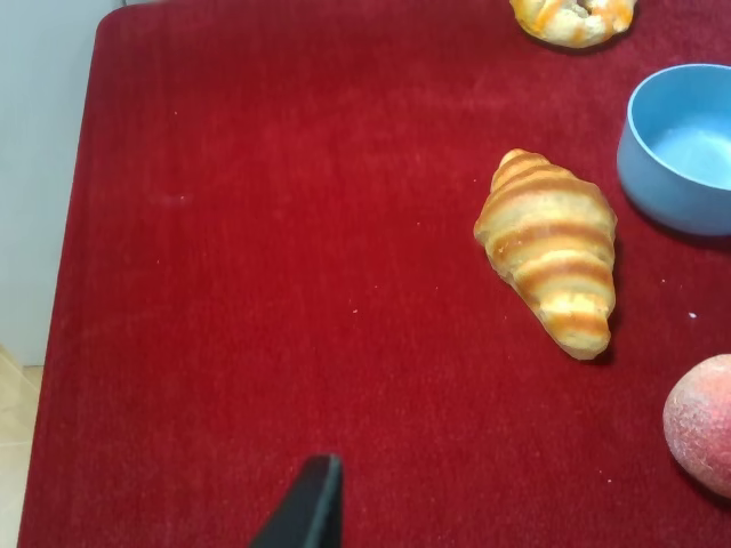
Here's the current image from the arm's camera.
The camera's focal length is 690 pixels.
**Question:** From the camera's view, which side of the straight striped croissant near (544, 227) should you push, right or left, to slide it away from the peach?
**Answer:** Right.

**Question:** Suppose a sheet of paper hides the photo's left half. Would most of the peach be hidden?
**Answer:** No.

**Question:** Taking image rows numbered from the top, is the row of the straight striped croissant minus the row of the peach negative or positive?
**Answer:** Negative.

